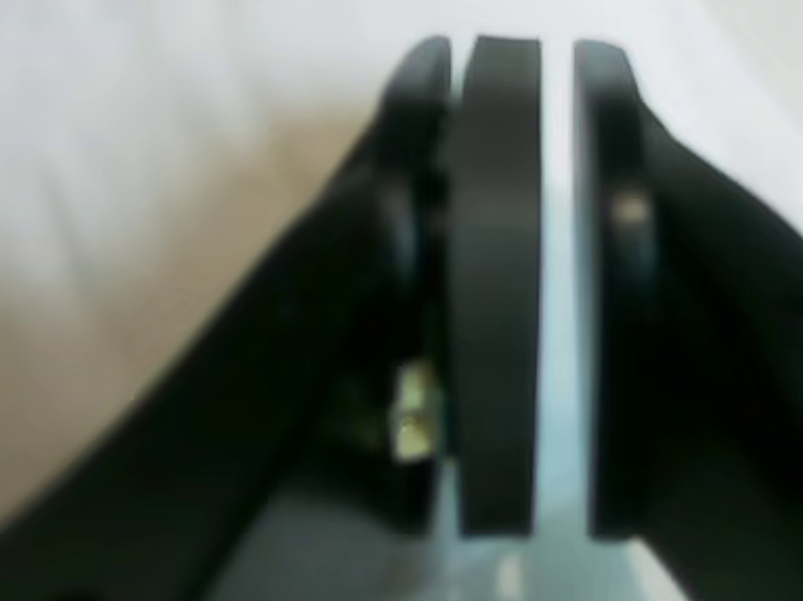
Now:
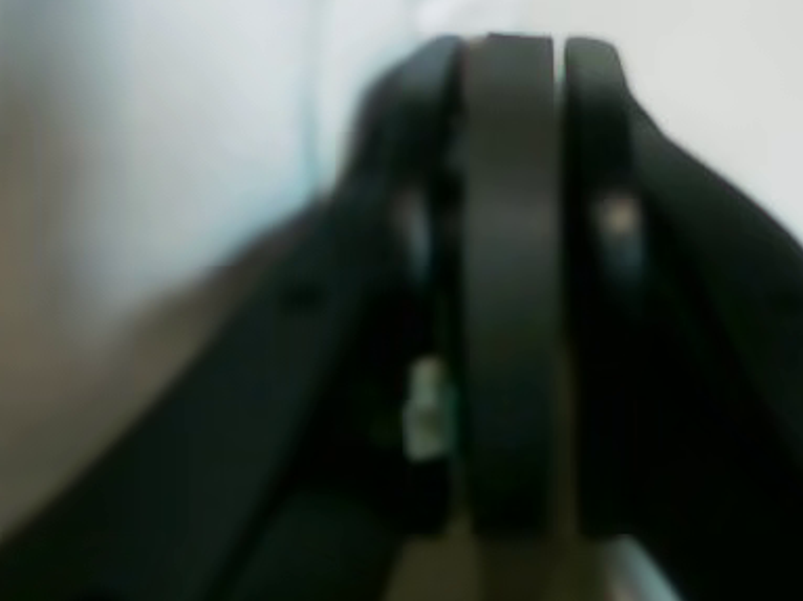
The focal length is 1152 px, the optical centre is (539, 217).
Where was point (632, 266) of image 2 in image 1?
on the gripper
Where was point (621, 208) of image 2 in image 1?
on the gripper
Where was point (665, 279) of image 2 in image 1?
on the gripper
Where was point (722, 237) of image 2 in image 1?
on the gripper
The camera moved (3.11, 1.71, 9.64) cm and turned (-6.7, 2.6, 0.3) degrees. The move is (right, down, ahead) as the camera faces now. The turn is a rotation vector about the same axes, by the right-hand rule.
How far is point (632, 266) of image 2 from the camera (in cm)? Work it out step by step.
Match in image 1: it moves with the camera, so can't triangulate
Depth by eye ≈ 9.0 cm
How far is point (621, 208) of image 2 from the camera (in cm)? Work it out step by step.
Match in image 1: it moves with the camera, so can't triangulate
Depth by eye ≈ 9.2 cm
